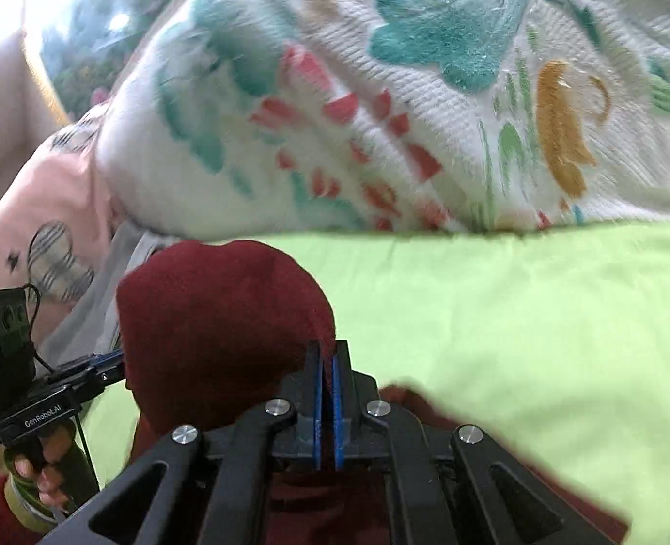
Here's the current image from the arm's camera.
Query: How far away from the viewer does the surface at <556, 352> sit? No need to be exact.
Result: 164 mm.
Query: How far away from the viewer does the surface at <385, 160> sit? No need to be exact.
Result: 274 mm.
Query: How far away from the viewer does the surface at <257, 107> sit? No need to be exact.
Result: 281 mm.
Query: How far away from the viewer does the surface at <187, 177> sit? No need to be exact.
Result: 411 mm.
Query: How far away from the viewer does the surface at <490, 226> sit? No need to be exact.
Result: 270 mm.
Query: How far away from the viewer does the surface at <104, 406> sit? No need to be exact.
Result: 393 mm.
Query: Please tell me the depth of the surface at <291, 380> as seen from the camera. No need to be exact.
Result: 95 mm.
